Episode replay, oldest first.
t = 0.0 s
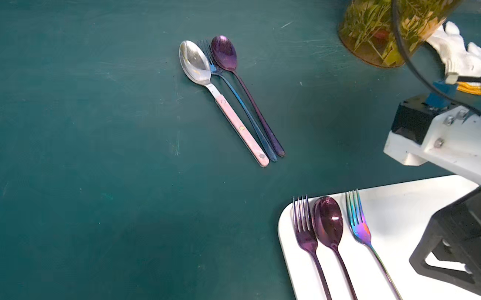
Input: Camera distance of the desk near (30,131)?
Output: 279 mm.
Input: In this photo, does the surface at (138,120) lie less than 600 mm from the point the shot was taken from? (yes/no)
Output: Yes.
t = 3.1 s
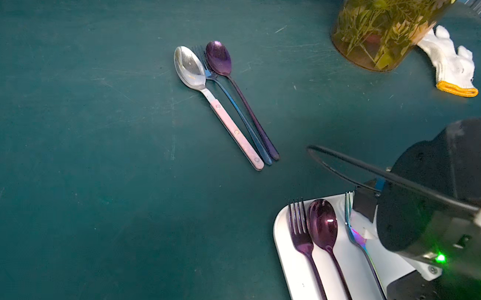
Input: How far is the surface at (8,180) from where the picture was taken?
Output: 250 mm.
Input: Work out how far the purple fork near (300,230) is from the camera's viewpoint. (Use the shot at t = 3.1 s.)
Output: 278 mm.
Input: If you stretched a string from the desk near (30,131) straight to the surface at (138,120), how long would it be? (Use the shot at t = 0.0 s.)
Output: 122 mm.
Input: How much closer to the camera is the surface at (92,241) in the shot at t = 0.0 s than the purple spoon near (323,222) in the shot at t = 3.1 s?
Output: 45 mm.
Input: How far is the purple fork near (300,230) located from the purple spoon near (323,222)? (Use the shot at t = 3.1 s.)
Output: 27 mm.
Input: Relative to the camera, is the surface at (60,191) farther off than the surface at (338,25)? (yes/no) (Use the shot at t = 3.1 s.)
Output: No.
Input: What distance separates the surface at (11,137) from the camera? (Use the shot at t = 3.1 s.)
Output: 274 mm.
